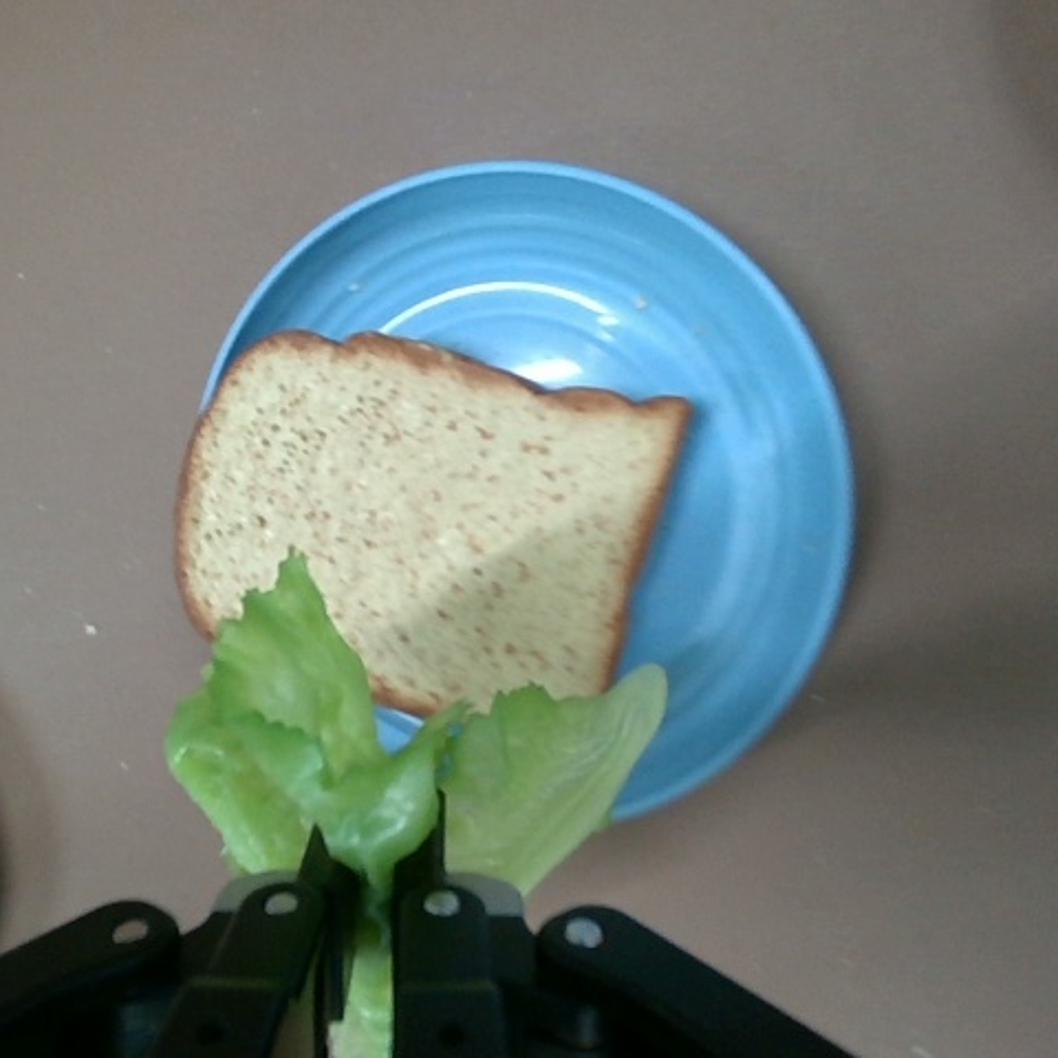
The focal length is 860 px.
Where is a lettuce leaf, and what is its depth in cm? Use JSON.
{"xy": [274, 748], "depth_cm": 13.9}
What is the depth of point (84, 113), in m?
0.306
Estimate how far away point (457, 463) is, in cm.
25.1
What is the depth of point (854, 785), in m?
0.262
